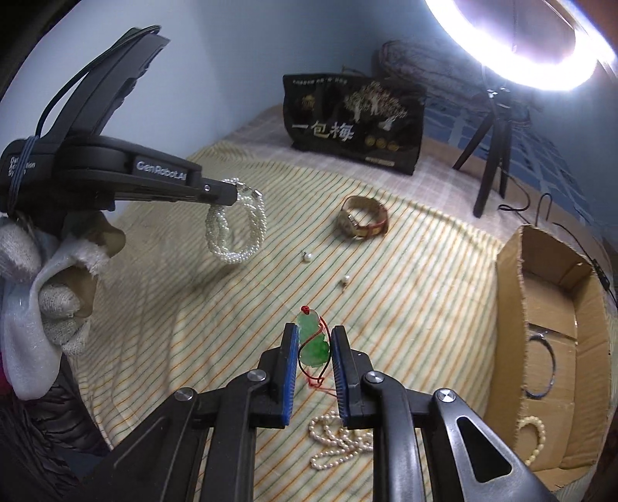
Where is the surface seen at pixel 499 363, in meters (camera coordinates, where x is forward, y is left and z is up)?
(0.152, -0.170, -0.085)

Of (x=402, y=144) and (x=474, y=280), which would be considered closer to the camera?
(x=474, y=280)

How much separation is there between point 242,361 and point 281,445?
8.3 cm

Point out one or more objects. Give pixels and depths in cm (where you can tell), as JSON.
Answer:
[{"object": "bead bracelet", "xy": [535, 440]}, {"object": "open cardboard box", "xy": [552, 339]}, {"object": "necklace", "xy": [236, 235]}, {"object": "striped cloth", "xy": [405, 292], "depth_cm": 22.1}, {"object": "green jade pendant", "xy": [314, 339], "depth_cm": 11.5}, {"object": "bangle", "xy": [540, 366]}]

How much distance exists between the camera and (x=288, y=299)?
0.228 metres

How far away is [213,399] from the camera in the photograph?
0.209 feet

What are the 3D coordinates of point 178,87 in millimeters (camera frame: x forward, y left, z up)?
(320, 269, 367)

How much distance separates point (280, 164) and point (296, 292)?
228mm

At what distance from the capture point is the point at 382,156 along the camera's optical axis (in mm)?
335

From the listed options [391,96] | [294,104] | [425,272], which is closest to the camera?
[425,272]

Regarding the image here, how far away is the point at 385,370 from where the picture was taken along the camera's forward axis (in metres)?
0.179

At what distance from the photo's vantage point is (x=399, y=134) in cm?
29.7

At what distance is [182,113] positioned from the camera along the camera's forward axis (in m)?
0.365

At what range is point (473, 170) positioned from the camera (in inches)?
13.85

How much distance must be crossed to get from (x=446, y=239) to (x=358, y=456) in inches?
9.79

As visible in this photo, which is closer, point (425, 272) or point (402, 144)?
point (425, 272)

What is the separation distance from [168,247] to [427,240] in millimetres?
332

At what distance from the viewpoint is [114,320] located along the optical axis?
223mm
